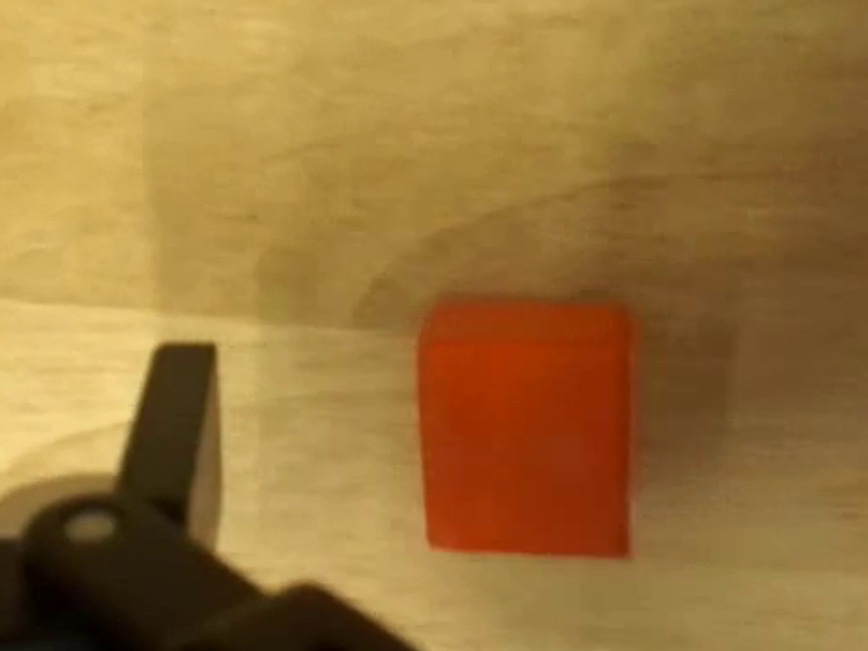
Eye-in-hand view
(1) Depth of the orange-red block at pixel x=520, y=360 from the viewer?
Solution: Looks like 17.3 cm.
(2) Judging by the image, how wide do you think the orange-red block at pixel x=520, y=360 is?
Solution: Somewhere near 2.7 cm.
